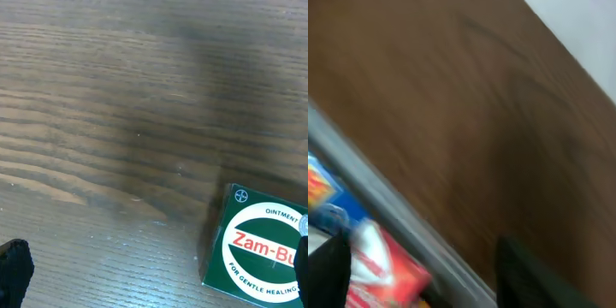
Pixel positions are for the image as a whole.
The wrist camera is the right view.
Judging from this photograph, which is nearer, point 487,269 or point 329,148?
point 329,148

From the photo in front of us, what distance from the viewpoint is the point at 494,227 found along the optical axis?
31.2 cm

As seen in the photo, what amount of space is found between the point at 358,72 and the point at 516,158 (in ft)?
0.672

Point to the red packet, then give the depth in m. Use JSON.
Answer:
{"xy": [387, 265], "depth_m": 0.225}

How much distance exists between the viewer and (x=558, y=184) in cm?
35.6

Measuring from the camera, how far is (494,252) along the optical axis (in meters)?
0.305

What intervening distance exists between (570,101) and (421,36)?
0.214 meters

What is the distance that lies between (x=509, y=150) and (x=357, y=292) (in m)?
0.220

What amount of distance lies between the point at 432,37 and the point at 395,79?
2.96 inches

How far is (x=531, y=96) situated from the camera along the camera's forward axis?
369mm

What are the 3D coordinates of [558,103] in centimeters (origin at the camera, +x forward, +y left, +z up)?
(38.3, -12.4, 6.7)

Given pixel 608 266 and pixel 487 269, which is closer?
pixel 487 269

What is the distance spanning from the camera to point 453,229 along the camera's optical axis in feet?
0.961

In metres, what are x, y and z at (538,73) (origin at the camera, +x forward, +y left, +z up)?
(0.381, -0.099, 0.106)

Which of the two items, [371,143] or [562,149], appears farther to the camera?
[562,149]

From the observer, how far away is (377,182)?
27.1 cm

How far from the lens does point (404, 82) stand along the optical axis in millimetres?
305

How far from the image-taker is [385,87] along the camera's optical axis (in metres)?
0.295
